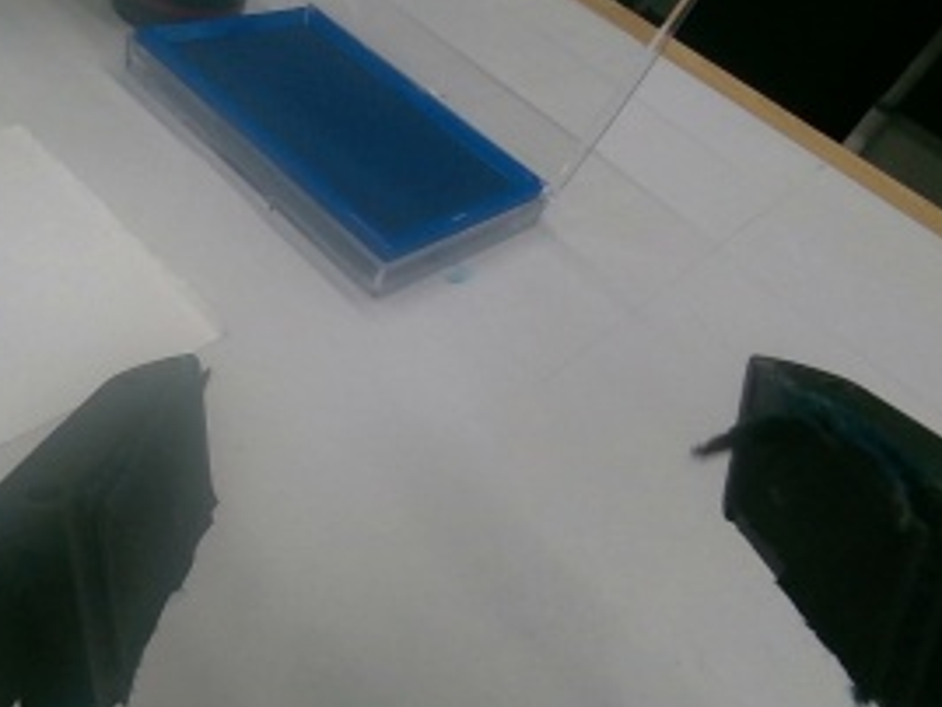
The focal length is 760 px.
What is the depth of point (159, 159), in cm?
24.9
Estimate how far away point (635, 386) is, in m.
0.24
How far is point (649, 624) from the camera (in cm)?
18.5
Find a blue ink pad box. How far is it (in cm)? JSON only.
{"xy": [376, 106], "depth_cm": 28.0}
